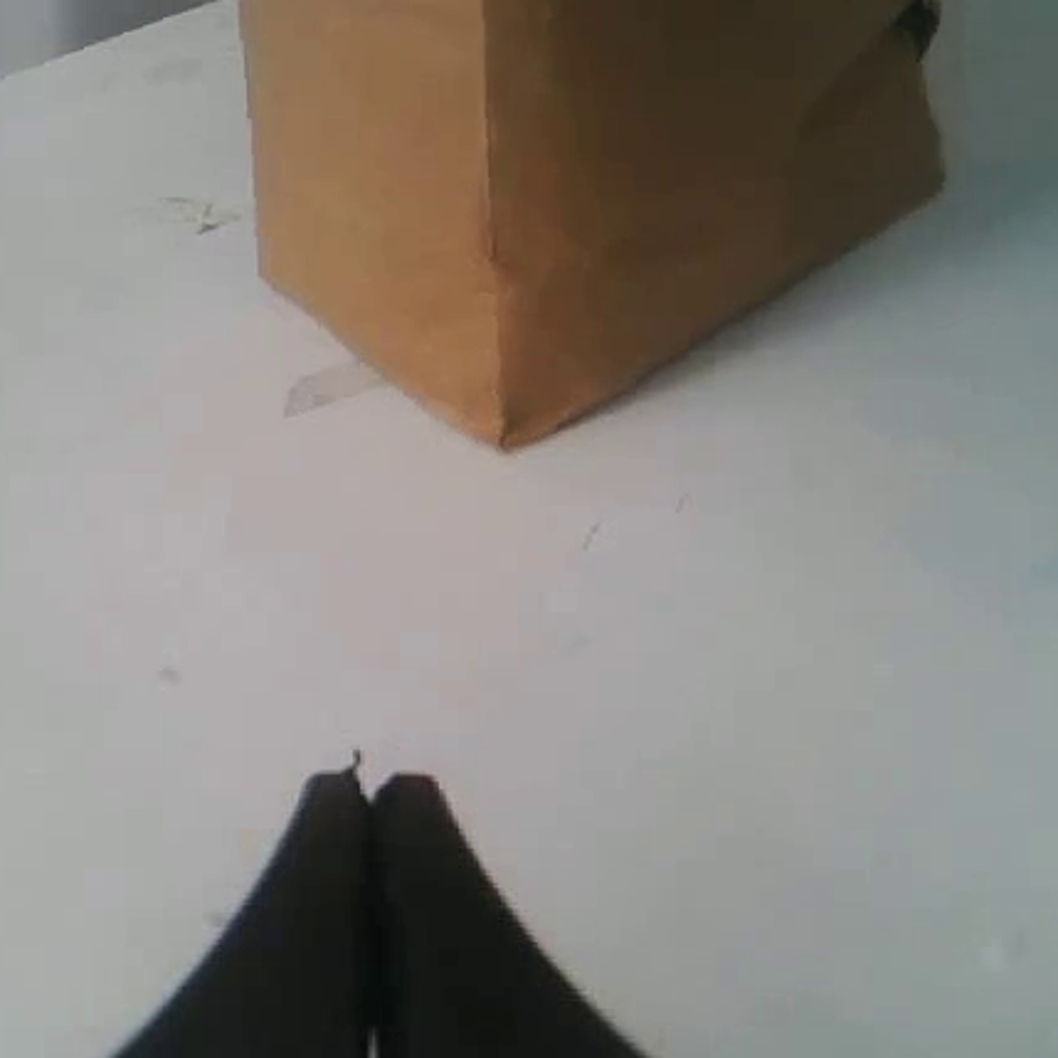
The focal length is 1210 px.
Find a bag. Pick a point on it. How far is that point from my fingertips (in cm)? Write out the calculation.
Where the fingertips would meet: pixel (372, 860), depth ≈ 12.0 cm
Bag: pixel (521, 198), depth ≈ 33.0 cm
Ahead = object depth - fingertip depth = 33.0 - 12.0 = 21.0 cm
Right of the fingertips ≈ 4.3 cm
Down from the fingertips ≈ -12.4 cm
Straight-line distance = √(ahead² + right² + down²) = √(21.0² + 4.3² + (-12.4)²) = 24.8 cm
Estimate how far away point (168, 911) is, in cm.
27.2
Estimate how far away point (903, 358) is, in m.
0.37
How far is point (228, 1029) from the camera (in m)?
0.07
